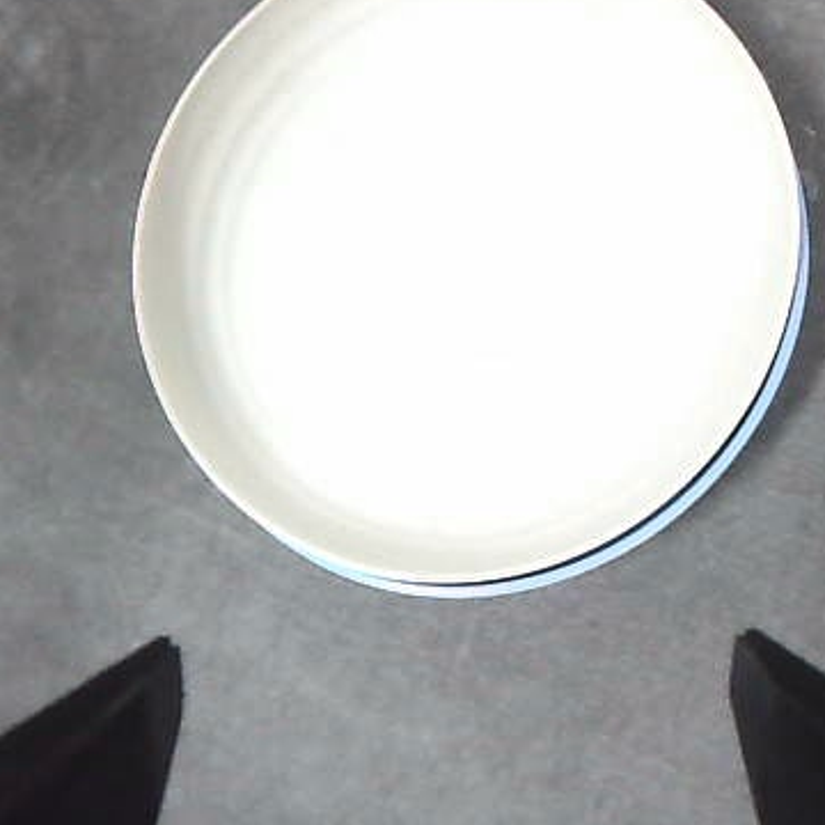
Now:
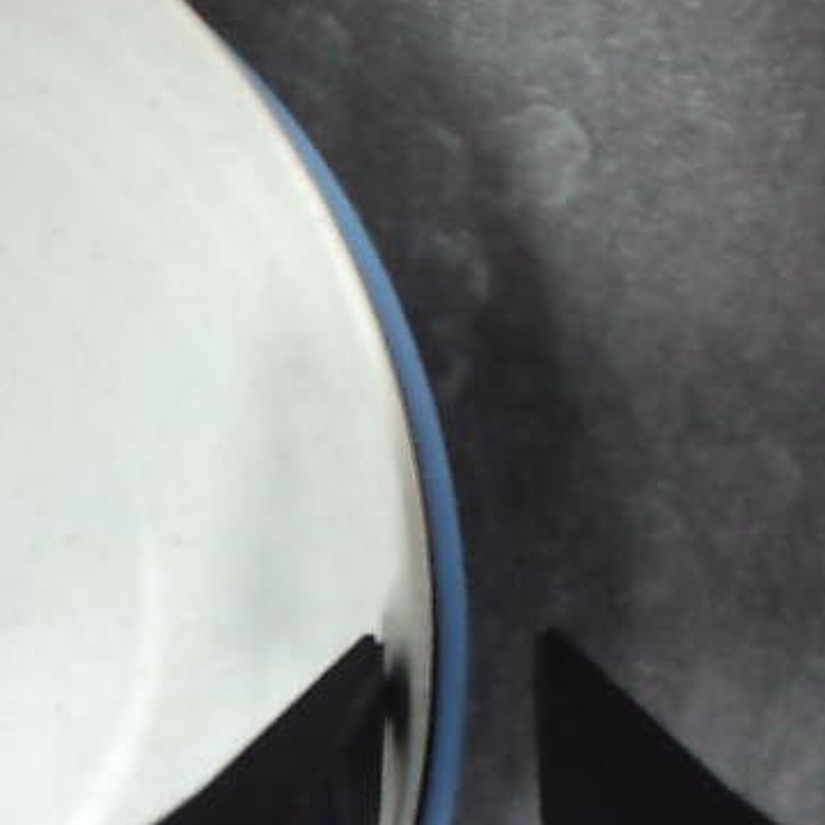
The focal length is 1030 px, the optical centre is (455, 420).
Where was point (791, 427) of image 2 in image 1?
out of view
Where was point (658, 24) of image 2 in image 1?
out of view
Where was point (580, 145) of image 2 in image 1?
out of view
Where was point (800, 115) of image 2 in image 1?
out of view
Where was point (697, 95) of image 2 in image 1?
out of view
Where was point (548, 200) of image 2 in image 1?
out of view
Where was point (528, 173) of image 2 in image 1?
out of view
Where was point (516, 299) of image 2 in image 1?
out of view
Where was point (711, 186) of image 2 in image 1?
out of view
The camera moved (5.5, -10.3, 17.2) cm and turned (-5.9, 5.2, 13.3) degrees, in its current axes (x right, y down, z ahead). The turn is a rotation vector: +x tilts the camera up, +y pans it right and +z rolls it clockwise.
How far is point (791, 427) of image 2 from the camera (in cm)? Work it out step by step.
Same point in image 1: out of view, so can't triangulate
Depth by eye ~ 13.4 cm
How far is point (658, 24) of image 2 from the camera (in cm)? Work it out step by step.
Same point in image 1: out of view, so can't triangulate
Depth by eye ~ 14.0 cm
